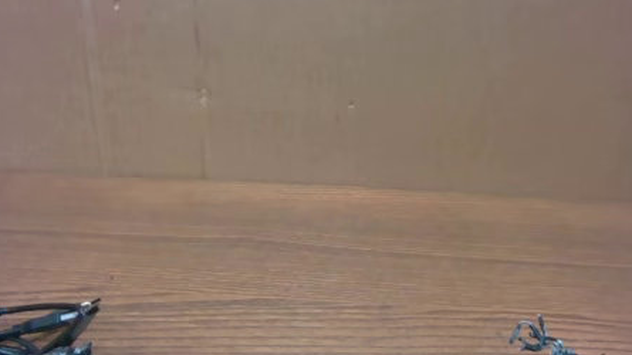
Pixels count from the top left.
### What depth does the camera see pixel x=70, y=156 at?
roughly 64.2 cm

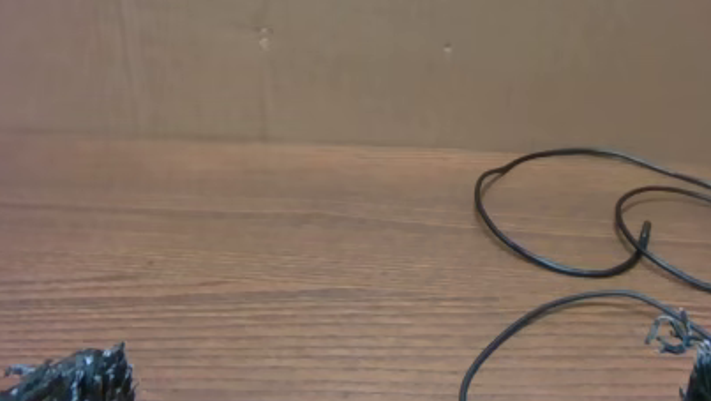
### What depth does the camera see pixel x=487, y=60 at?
roughly 57.4 cm

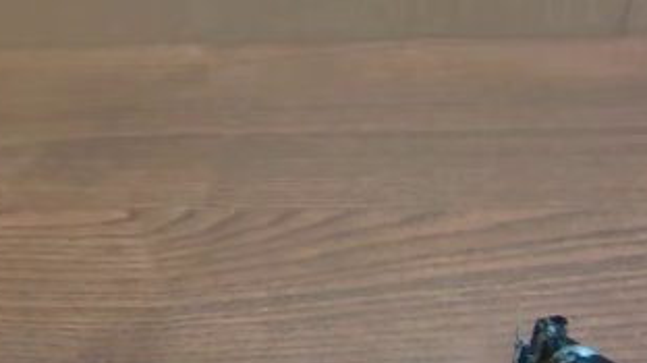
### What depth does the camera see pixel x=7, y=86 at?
roughly 52.9 cm

